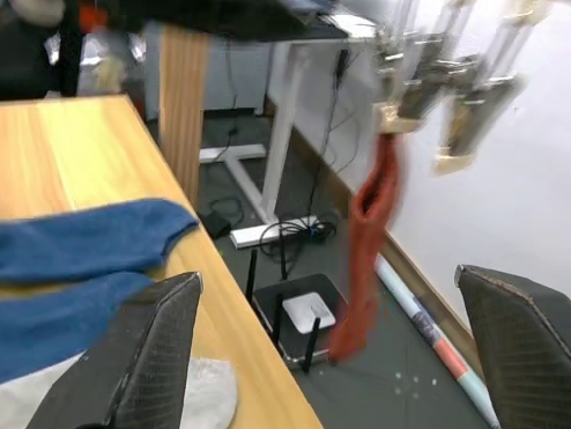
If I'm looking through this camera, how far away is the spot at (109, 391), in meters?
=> ~0.062 meters
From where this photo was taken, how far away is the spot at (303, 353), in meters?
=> ~1.024 meters
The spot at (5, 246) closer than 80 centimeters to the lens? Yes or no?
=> yes
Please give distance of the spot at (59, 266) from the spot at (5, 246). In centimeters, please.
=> ~4.8 centimeters
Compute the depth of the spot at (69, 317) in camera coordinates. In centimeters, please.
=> ~33.8 centimeters
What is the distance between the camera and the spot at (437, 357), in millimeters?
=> ~1112 millimeters
